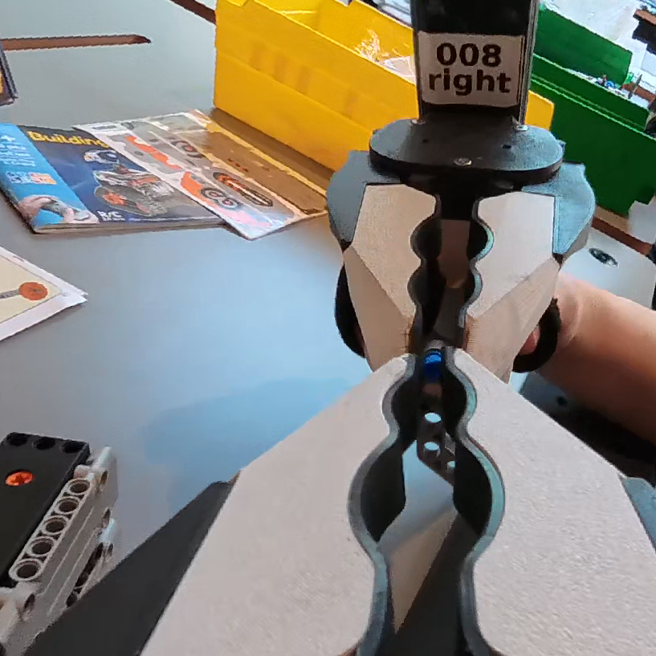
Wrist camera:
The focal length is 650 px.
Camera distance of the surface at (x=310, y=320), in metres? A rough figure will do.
I'd say 0.42 metres.
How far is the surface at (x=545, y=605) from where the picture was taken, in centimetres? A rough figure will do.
I'd estimate 7 centimetres.
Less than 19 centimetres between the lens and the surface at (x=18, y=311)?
no
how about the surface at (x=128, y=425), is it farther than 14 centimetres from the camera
yes
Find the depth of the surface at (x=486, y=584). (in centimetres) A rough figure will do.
Roughly 7 centimetres.
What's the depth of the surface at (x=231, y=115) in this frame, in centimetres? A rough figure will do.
Somewhere near 66 centimetres.
